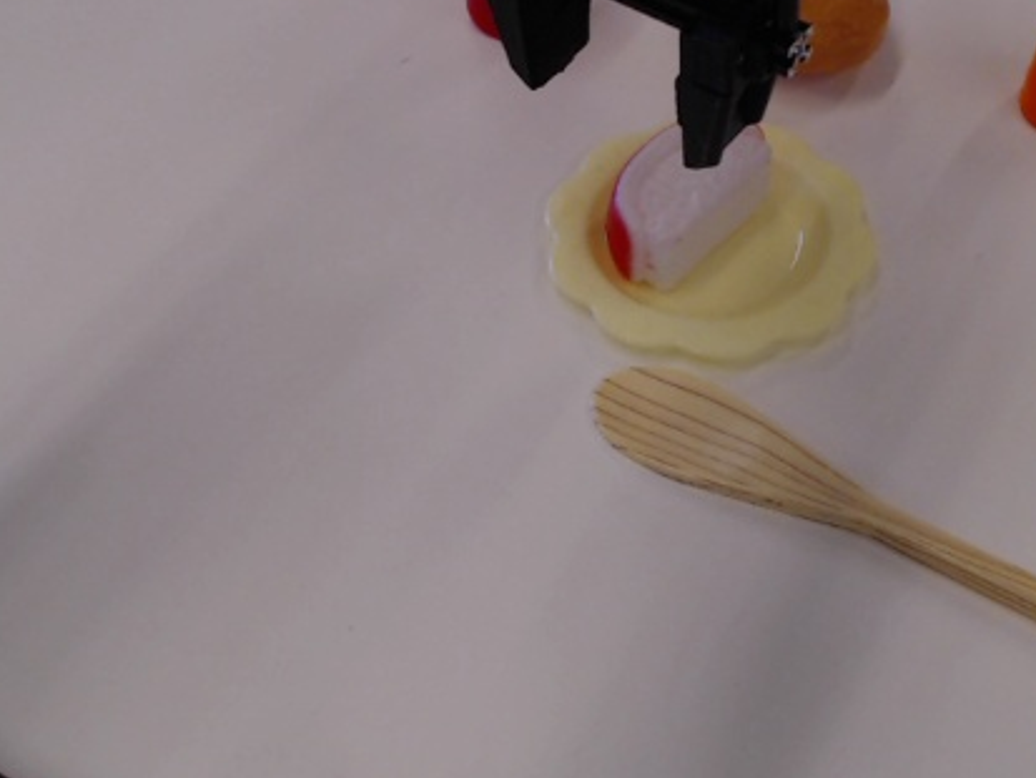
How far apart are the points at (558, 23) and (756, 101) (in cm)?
6.0
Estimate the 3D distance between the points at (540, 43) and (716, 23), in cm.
7.1
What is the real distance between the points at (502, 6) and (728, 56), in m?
0.07
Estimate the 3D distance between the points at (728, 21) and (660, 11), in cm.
2.4
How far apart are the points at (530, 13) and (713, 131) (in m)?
0.06
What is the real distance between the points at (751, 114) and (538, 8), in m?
0.06
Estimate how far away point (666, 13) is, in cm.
37.4
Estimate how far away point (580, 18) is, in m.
0.42
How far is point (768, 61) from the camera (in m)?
0.36
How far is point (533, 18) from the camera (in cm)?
40.4
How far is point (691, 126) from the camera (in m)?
0.38
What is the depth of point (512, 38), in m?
0.41
